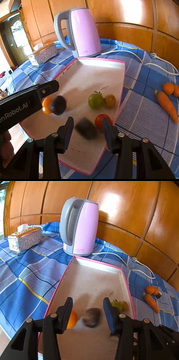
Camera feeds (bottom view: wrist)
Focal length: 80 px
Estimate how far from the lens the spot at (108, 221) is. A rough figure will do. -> 0.43 m
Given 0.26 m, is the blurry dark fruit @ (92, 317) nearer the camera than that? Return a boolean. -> True
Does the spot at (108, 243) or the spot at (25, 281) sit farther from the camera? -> The spot at (108, 243)
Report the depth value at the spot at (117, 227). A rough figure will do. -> 0.43 m
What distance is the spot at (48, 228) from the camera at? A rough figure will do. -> 0.54 m
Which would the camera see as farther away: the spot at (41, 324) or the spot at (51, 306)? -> The spot at (51, 306)
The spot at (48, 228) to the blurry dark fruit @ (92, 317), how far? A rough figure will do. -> 0.66 m
